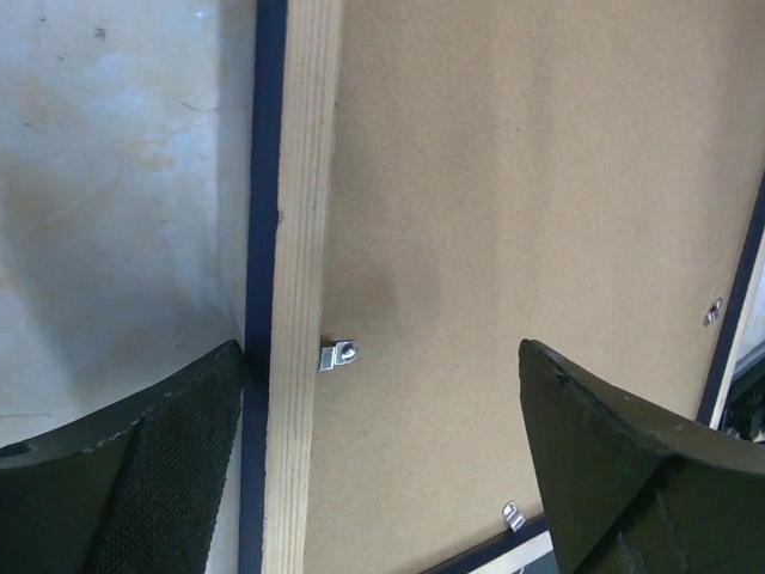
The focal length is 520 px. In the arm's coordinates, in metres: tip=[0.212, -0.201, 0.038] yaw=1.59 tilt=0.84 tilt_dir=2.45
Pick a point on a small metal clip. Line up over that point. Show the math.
Small metal clip: at (340, 353)
Where the gripper would land: (341, 332)
Error right in the picture ~ -0.001 m
Error up in the picture ~ -0.007 m
Picture right, in the arm's axes = (cos(yaw), sin(yaw)) = (cos(1.59), sin(1.59)) = (-0.019, 1.000)
Picture up, in the arm's axes = (-sin(yaw), cos(yaw)) = (-1.000, -0.019)
Move = error right * picture right + error up * picture up = -0.001 * (-0.019, 1.000) + (-0.007) * (-1.000, -0.019) = (0.007, -0.001) m
New position = tip + move = (0.212, -0.201) + (0.007, -0.001) = (0.219, -0.202) m
Length of the move = sqrt(0.007**2 + (-0.001)**2) = 0.007 m
Lined up to begin with (within 0.02 m)? 0.007 < 0.02, so yes
